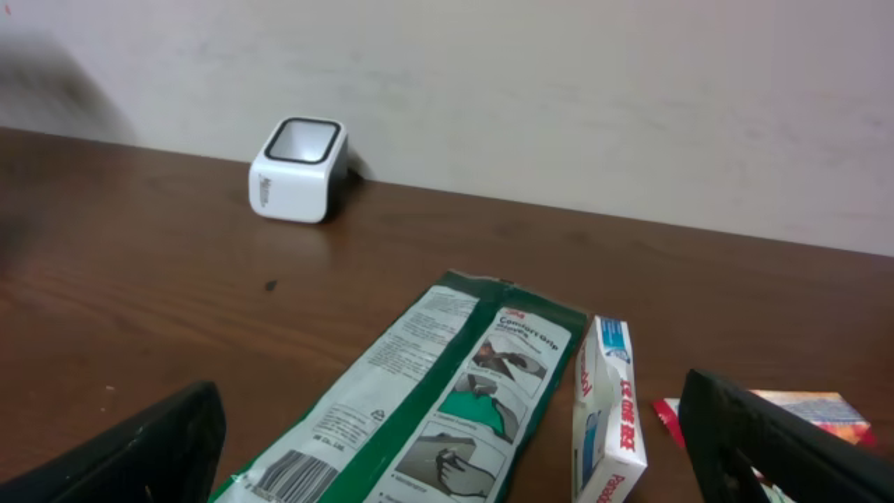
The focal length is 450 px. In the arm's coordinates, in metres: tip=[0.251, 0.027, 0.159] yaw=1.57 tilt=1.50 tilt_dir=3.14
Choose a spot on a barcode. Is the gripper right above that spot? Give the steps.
Barcode: pixel (285, 474)
Going straight down, the gripper lands: below the picture
Gap right in the picture: about -0.074 m
Gap up in the picture: about 0.087 m
Picture right, in the arm's axes = (cos(yaw), sin(yaw)) = (cos(1.57), sin(1.57)) = (0.001, 1.000)
Picture up, in the arm's axes = (-sin(yaw), cos(yaw)) = (-1.000, 0.001)
Move = gap right * picture right + gap up * picture up = -0.074 * (0.001, 1.000) + 0.087 * (-1.000, 0.001) = (-0.087, -0.074) m
New position = tip + move = (0.251, 0.027) + (-0.087, -0.074) = (0.164, -0.047) m
Length of the move = sqrt((-0.087)^2 + (-0.074)^2) = 0.114 m
Lined up (within 0.02 m)? 0.114 >= 0.02, so no
